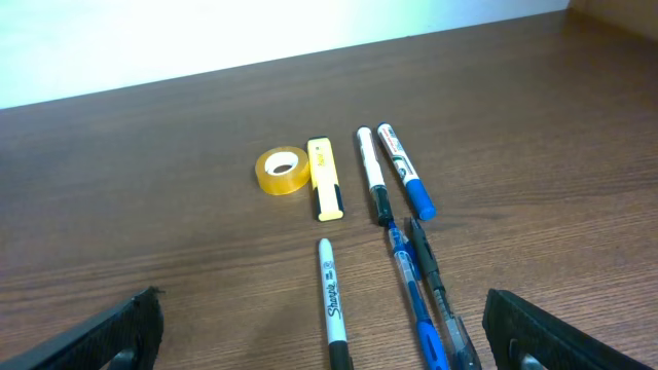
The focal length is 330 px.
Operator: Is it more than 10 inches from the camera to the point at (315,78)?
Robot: Yes.
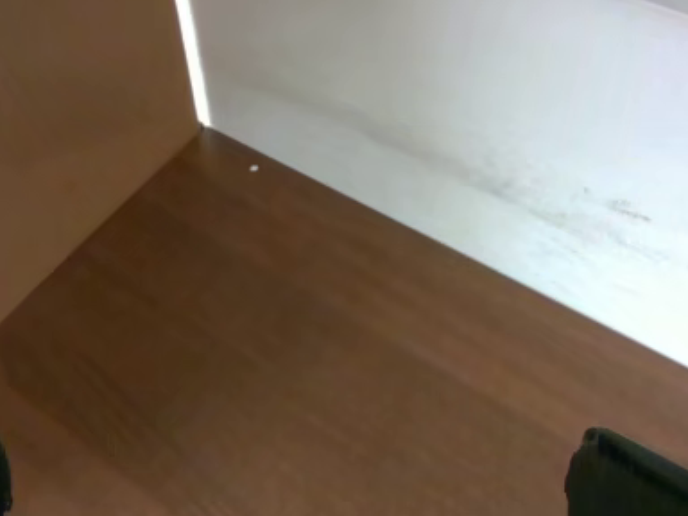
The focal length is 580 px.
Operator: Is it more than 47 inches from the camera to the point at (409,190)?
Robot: No.
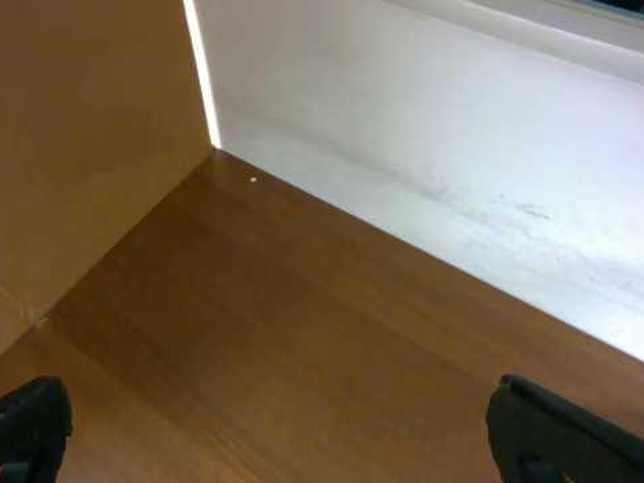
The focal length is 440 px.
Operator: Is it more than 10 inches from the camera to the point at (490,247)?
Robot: Yes.
